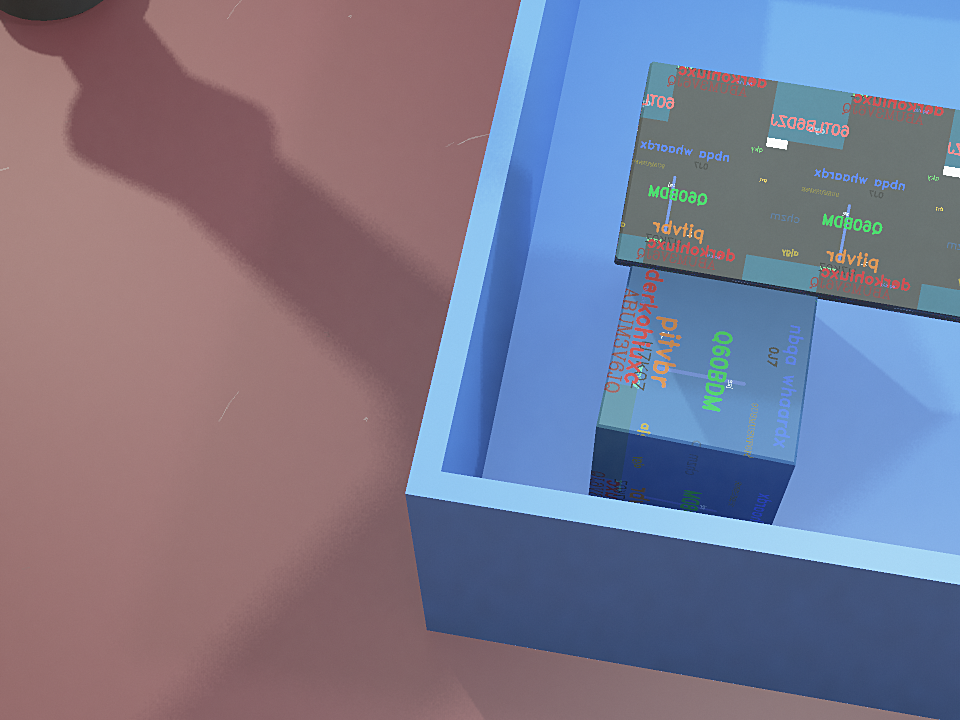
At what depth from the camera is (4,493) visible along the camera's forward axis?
0.550 m

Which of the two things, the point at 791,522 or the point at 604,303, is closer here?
the point at 791,522

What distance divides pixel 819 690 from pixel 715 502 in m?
0.076

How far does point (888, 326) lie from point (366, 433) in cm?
21.9

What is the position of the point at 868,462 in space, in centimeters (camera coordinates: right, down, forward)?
(15.1, 4.0, 54.6)

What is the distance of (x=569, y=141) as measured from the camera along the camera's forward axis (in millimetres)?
629

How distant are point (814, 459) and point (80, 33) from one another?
397 mm

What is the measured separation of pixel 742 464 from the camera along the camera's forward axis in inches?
18.34

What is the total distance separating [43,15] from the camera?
668 millimetres

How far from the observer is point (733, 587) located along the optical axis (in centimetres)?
42.9

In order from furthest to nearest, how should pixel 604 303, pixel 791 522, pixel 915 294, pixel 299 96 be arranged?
pixel 299 96
pixel 604 303
pixel 791 522
pixel 915 294

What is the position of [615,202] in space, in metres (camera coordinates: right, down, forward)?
(0.059, -0.069, 0.611)

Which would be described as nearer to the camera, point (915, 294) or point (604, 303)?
point (915, 294)

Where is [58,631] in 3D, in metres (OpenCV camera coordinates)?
(-0.157, 0.101, 0.521)

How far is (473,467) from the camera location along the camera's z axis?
0.508 metres

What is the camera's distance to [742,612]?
445 mm

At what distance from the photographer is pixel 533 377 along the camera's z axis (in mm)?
568

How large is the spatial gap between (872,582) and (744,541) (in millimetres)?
40

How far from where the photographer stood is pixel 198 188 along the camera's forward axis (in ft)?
2.045

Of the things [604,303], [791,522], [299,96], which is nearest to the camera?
[791,522]

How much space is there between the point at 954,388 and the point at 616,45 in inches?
8.83

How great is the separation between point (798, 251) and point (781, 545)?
3.54 inches

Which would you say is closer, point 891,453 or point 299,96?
point 891,453
